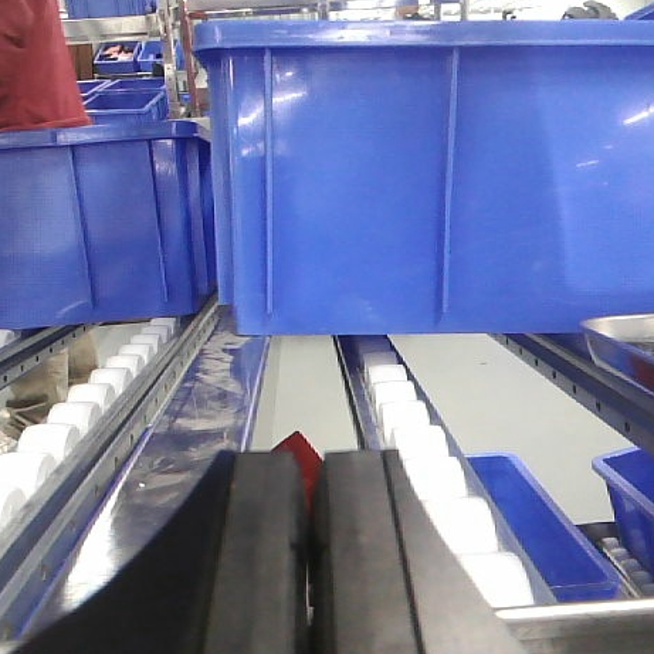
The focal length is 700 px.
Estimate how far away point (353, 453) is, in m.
0.101
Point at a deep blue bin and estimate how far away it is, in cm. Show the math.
Position in the image: (492, 175)
Endpoints: (482, 21), (482, 331)
Apparent size = 331 - 21 = 310 px
True size: about 17.6 cm
Depth = focal length * true size / apparent size = 700 * 17.6 / 310 = 39.7 cm
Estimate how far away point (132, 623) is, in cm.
6.8
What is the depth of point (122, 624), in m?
0.068
